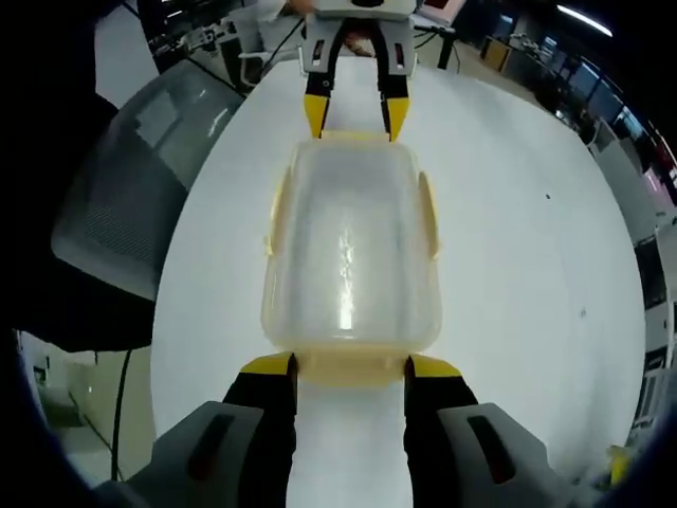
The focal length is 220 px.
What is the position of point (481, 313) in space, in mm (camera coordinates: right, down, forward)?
(142, 59, 200)

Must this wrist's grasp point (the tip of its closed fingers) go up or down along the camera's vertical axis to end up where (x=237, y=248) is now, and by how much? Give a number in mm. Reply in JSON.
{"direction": "up", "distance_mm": 66}

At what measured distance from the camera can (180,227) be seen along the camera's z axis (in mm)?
239

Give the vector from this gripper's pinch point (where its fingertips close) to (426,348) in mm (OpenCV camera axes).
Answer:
(63, 29, 58)

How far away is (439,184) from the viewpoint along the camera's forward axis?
10.23 inches

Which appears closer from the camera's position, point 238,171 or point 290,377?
point 290,377

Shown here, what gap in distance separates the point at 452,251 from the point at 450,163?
5.55 inches

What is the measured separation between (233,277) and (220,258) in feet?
0.10

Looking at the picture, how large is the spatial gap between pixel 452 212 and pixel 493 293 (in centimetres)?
10.7

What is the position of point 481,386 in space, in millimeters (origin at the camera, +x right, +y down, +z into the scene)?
(139, 133, 172)

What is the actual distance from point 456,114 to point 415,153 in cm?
18.7

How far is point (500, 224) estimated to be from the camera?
9.47 inches

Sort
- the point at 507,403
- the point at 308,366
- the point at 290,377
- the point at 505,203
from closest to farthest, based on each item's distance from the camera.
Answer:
the point at 290,377 → the point at 308,366 → the point at 507,403 → the point at 505,203

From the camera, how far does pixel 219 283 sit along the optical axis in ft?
0.70

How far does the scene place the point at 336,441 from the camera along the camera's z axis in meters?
0.16

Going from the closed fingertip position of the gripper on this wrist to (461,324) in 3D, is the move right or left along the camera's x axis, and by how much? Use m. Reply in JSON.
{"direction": "right", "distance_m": 0.104}

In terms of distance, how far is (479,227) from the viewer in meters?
0.24

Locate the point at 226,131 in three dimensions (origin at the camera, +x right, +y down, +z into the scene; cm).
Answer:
(-21.1, -22.2, 30.9)

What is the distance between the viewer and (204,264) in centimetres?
22.0

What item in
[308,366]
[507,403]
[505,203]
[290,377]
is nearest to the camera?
[290,377]

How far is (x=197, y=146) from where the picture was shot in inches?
12.48

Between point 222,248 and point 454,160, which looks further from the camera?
point 454,160

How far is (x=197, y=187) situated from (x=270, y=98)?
23.9cm

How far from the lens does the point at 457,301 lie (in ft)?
0.68

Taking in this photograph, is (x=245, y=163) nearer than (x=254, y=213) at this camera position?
No

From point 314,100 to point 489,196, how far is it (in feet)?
0.82

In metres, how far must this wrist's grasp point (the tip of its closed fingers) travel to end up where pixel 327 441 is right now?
0.12
